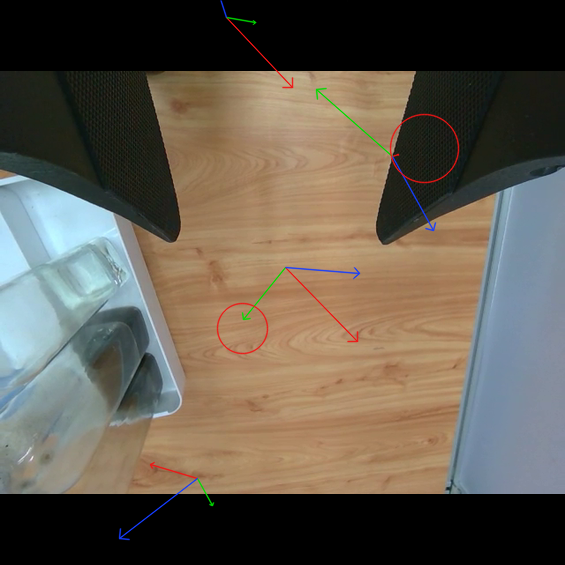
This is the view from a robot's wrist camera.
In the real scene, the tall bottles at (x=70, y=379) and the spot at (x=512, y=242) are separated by 51.5cm, point to point.
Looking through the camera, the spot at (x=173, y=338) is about 39.7cm away.
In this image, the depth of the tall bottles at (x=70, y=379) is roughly 25.0cm.
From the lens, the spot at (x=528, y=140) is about 6.0cm away.
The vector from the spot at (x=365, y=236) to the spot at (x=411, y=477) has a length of 38.1cm.
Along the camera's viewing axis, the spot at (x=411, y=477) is 51.0cm out.
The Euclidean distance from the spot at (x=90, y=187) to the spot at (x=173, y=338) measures 33.0cm.
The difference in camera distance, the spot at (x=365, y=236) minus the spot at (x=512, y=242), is -6.0cm.
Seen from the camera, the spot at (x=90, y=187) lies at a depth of 8.7cm.
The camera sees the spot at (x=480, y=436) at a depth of 52.5cm.
